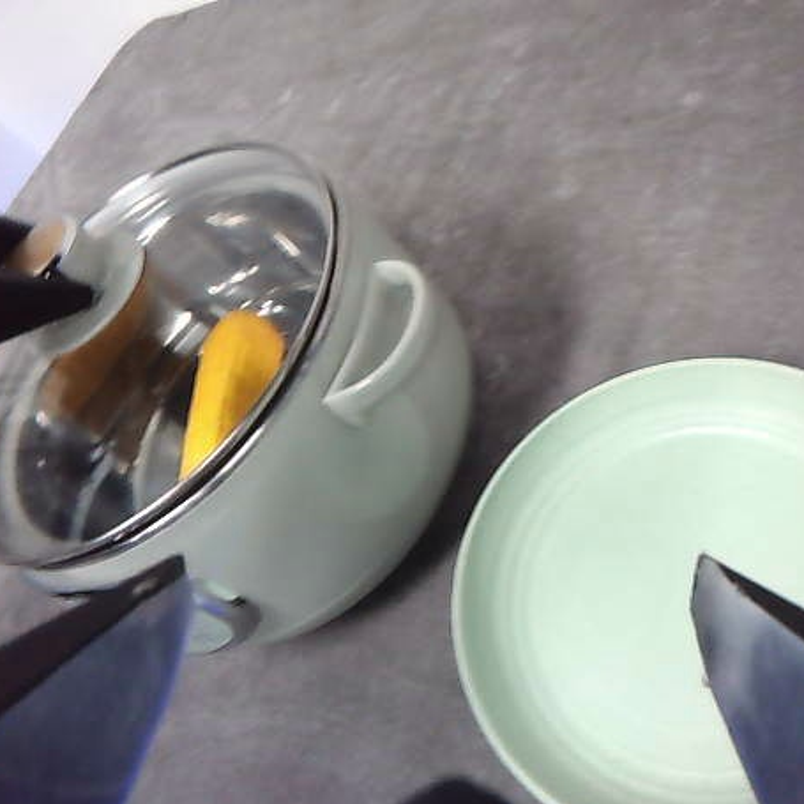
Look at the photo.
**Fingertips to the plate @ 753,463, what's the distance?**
24.7 centimeters

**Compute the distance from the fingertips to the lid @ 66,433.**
36.7 centimeters

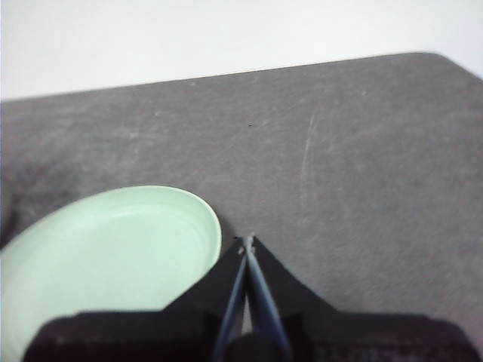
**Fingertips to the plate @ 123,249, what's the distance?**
21.9 centimeters

